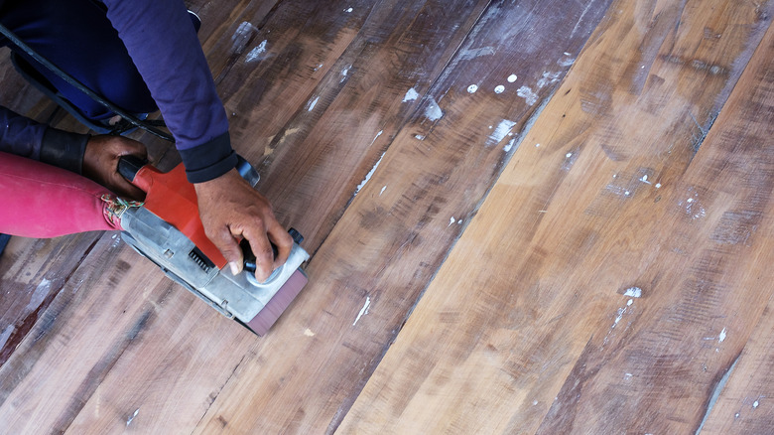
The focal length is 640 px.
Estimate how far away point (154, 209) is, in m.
0.903
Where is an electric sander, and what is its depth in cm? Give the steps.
Pixel: (197, 253)
Opposite edges: (118, 170), (283, 311)
Size in the image = √((283 - 118)² + (311 - 170)²) = 217 px
Real size ≈ 31.0 cm
Depth = focal length · real size / size in the image = 640 · 31.0 / 217 = 91.4 cm
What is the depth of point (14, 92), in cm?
121.6
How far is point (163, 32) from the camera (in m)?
0.815
